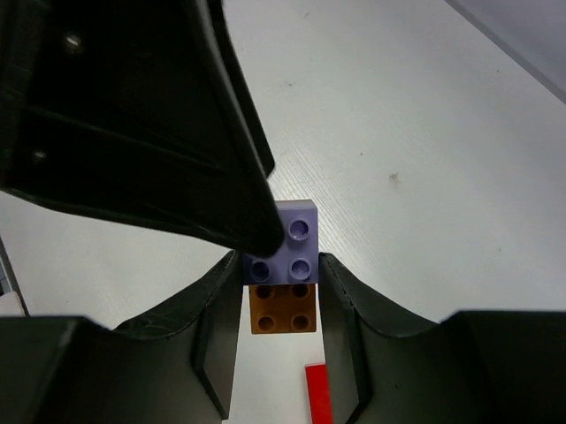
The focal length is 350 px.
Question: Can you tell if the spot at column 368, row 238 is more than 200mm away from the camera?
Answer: Yes

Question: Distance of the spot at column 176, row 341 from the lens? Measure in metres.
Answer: Approximately 0.061m

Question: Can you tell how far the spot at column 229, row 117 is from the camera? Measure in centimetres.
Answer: Approximately 9.1cm

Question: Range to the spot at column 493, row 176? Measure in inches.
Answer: Approximately 16.6in

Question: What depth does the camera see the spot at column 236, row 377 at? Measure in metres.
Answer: Approximately 0.352m

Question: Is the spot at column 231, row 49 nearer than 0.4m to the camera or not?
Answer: Yes

